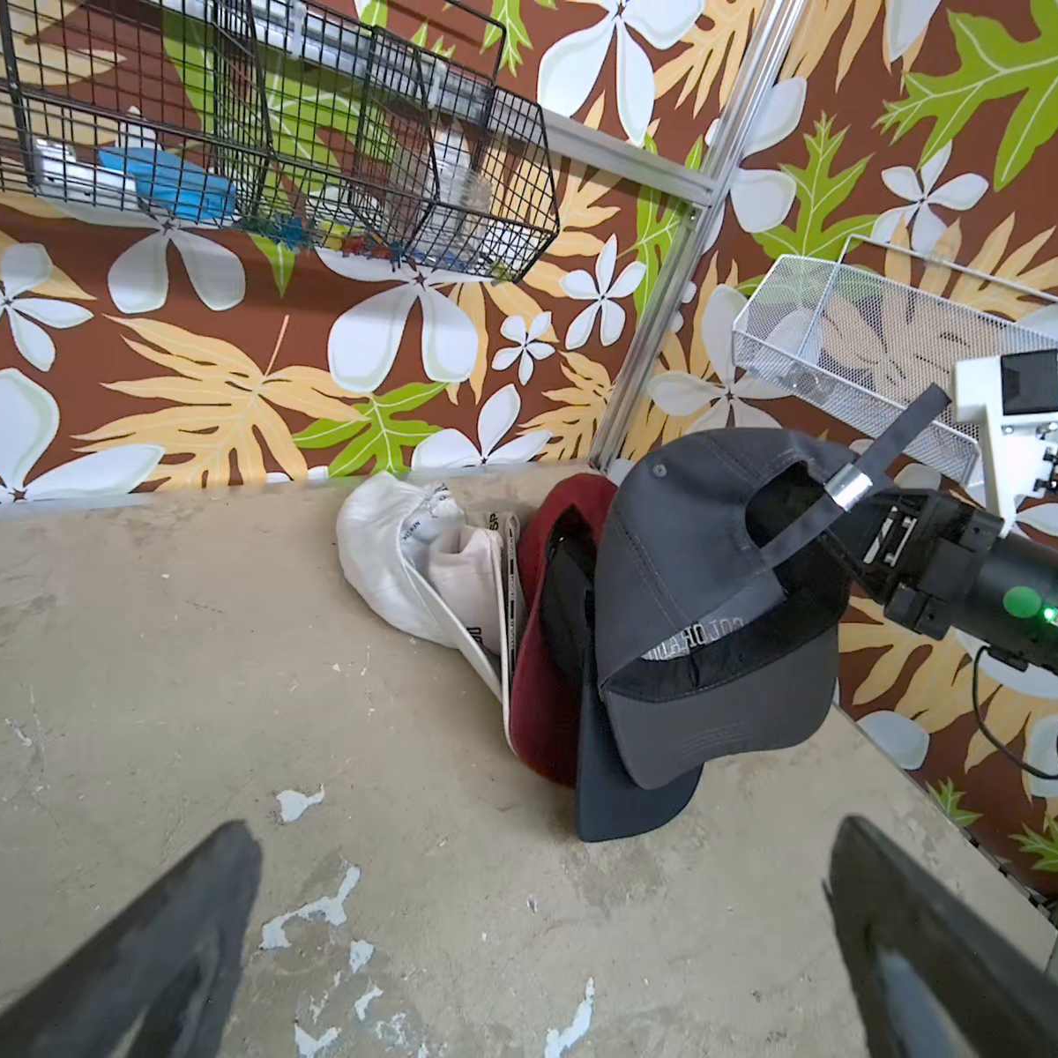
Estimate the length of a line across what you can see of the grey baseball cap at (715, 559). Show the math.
Physical size ≈ 17.2 cm
Opposite edges: (608, 518), (844, 609)
Apparent size = √((844 − 608)² + (609 − 518)²) = 253 px
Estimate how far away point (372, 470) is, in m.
0.745
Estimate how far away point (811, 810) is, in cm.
53.7
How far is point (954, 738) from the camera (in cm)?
64.1
